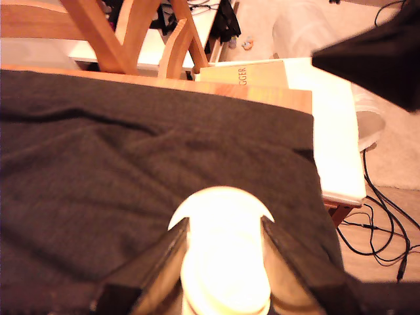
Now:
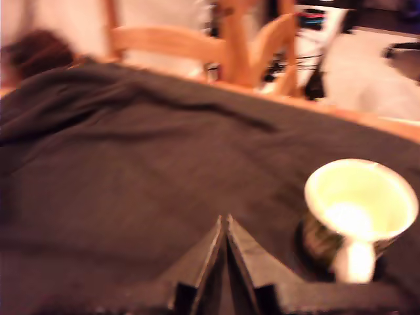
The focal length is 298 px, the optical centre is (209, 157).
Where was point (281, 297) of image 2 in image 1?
on the gripper
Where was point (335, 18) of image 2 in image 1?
out of view
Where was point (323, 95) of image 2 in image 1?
[237, 33]
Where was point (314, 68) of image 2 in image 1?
[216, 8]
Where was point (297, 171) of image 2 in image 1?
[181, 181]
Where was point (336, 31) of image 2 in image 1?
out of view
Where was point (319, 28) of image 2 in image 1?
out of view
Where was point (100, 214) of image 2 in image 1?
out of view
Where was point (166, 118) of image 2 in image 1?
[19, 139]
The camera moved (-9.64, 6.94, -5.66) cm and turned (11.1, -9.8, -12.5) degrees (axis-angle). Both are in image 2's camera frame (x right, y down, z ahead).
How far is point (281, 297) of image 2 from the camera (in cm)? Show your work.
Match in image 1: it moves with the camera, so can't triangulate
Depth by eye ≈ 5.4 cm
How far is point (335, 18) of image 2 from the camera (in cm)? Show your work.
Match in image 1: out of view, so can't triangulate
Depth by eye ≈ 121.2 cm
